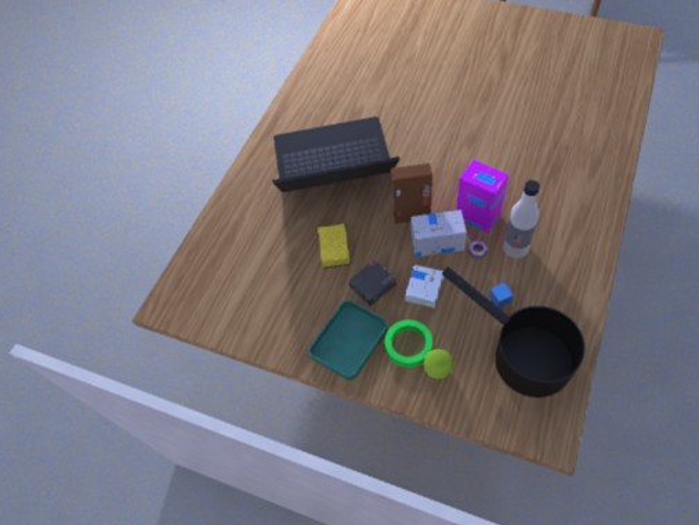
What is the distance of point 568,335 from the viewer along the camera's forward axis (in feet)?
3.953

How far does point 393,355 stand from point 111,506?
3.591ft

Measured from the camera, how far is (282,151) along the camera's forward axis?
161.4 centimetres

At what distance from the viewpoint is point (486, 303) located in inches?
47.21

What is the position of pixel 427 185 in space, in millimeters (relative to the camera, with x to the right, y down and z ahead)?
(182, -178, 1349)

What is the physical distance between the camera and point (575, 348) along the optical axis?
1.189 metres

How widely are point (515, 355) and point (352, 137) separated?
753 millimetres

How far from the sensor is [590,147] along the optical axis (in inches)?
60.35

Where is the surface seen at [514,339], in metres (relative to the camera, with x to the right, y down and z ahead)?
(0.364, 0.169, 1.256)

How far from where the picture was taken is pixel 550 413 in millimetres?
1164

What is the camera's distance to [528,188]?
1.190 metres

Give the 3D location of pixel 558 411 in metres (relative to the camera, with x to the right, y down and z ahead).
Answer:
(0.432, 0.306, 1.165)

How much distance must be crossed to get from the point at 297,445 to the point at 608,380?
39.57 inches

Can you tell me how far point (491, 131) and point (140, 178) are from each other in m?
1.521

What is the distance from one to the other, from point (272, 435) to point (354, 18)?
1.361 meters

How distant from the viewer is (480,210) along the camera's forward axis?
1.368m

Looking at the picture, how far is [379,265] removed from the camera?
136.1cm
